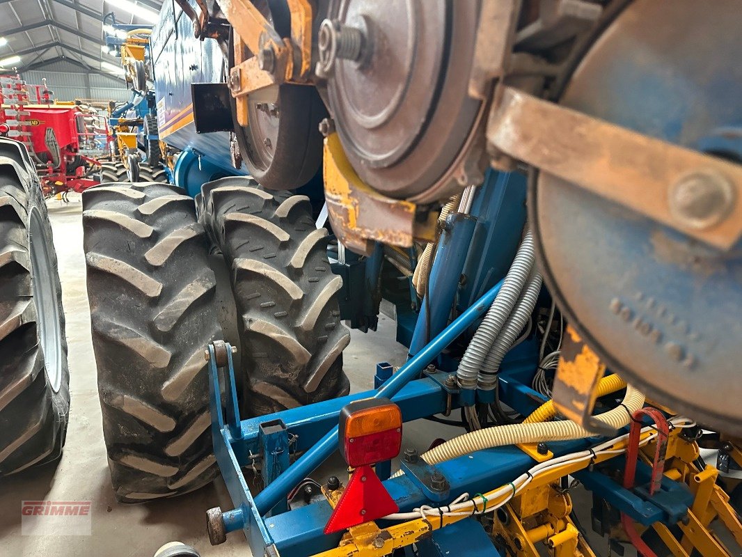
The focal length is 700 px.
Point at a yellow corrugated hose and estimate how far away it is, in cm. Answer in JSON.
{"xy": [549, 404], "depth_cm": 144.0}
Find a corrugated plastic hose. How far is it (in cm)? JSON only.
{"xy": [532, 432], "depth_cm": 137.1}
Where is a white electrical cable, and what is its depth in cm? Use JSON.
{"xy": [526, 478], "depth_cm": 129.8}
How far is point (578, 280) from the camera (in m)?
0.706
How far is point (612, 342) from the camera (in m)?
0.697
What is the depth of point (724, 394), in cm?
65.5
